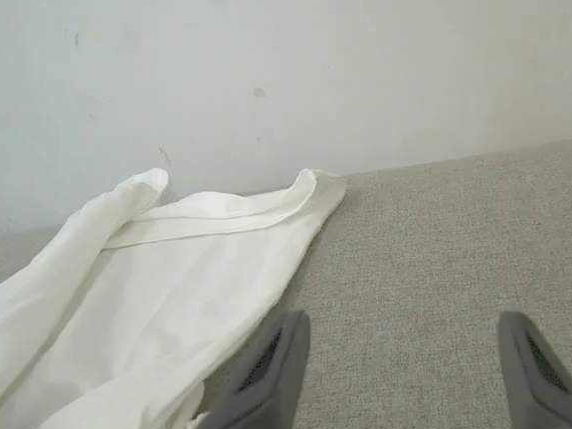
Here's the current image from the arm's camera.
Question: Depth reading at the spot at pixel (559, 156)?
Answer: Its depth is about 33.4 cm.

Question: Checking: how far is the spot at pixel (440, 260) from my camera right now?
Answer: 25.1 cm or so.

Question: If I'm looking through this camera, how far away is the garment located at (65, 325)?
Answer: Somewhere near 29.4 cm.

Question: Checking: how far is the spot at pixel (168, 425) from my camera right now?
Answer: Looks like 19.3 cm.

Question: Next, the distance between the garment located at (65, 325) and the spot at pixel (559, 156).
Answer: Close to 33.1 cm.

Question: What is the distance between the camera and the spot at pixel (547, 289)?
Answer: Estimated at 21.0 cm.

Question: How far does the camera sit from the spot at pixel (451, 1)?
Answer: The spot at pixel (451, 1) sits about 43.2 cm away.

